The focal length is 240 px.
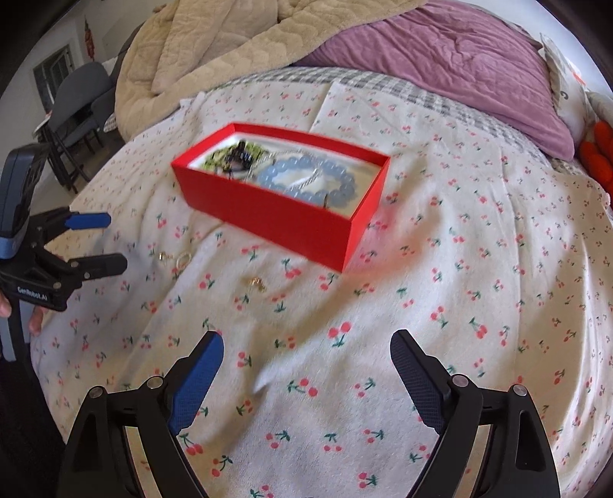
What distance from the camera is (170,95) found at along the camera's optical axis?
412 mm

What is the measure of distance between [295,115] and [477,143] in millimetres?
281

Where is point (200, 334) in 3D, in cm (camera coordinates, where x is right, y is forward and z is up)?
(-7.7, 15.3, -4.7)

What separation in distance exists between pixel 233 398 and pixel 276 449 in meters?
0.042

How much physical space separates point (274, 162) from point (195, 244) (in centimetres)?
10.2

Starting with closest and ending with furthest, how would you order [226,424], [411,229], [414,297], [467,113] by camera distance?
[226,424], [414,297], [411,229], [467,113]

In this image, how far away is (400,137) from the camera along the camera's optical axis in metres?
0.268

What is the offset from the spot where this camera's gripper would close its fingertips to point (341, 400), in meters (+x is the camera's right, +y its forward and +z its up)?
(0.019, -0.006, -0.041)

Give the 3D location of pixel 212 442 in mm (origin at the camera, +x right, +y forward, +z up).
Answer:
(-59, 109, -108)

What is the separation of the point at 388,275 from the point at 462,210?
4.86 inches

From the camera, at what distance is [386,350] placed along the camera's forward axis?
0.457ft

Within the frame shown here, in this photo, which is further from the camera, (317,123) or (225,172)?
(317,123)

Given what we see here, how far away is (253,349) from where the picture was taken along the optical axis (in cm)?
14.6

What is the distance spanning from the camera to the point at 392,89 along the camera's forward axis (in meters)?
0.311

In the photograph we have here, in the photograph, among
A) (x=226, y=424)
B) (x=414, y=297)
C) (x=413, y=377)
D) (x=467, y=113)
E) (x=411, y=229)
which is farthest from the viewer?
(x=467, y=113)

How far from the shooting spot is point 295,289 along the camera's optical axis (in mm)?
166

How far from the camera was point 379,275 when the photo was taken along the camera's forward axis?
16.1 centimetres

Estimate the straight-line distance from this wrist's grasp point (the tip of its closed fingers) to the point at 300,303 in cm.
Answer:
3.3

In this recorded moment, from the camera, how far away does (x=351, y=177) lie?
0.174 m

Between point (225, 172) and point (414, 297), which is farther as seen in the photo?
point (225, 172)

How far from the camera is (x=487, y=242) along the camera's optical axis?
17.5 centimetres

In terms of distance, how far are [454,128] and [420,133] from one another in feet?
0.201

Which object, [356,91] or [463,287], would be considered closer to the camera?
[463,287]

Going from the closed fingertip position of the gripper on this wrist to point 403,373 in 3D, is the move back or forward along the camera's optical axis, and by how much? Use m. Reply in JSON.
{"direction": "back", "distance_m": 0.039}

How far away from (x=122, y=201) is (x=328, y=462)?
0.369m

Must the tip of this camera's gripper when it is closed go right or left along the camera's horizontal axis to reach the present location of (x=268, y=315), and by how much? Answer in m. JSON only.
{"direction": "left", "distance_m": 0.027}

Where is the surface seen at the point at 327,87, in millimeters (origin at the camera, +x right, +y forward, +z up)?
(33, 301, 296)
